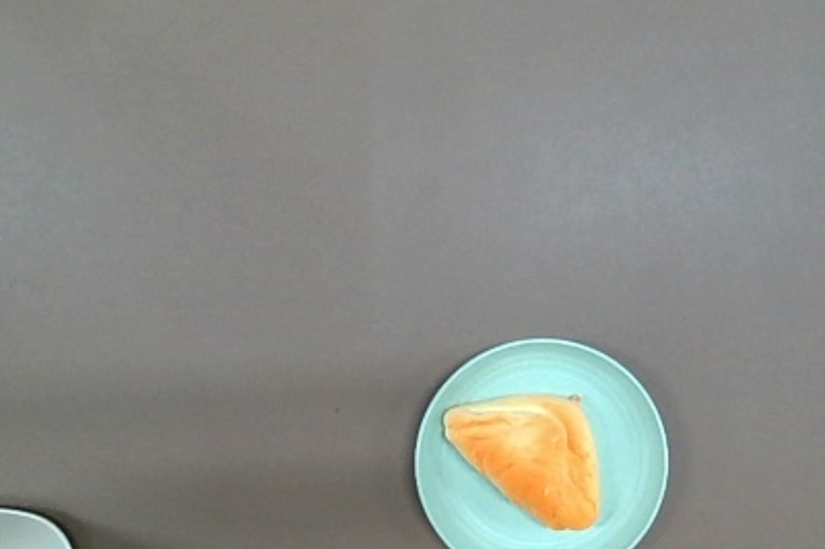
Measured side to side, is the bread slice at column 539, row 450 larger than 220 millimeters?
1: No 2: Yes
1
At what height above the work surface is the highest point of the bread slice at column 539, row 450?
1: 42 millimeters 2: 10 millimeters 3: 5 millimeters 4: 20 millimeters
1
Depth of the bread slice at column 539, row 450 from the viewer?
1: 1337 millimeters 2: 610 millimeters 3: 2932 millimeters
2
